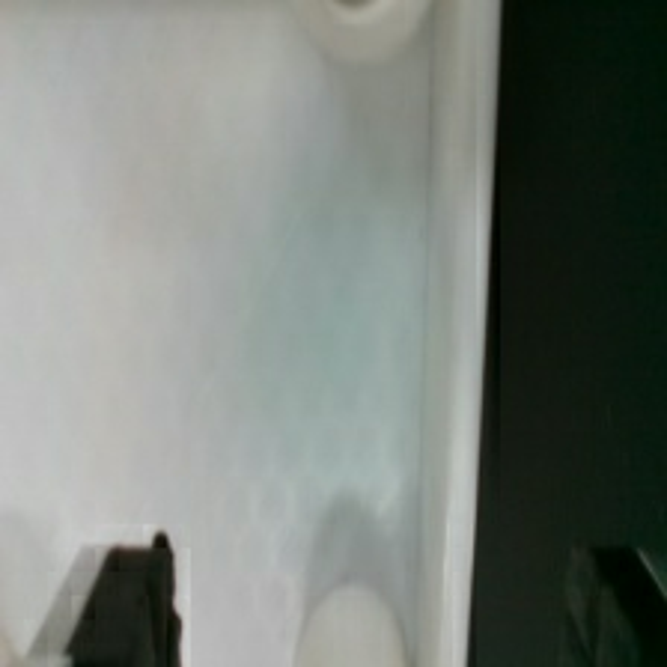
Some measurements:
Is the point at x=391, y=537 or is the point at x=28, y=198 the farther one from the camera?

point at x=391, y=537

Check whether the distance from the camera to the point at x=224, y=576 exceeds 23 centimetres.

No

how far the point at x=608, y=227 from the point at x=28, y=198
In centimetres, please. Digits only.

15.3

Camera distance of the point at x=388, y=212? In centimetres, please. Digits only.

12.5

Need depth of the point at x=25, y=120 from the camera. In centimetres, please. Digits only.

11.7

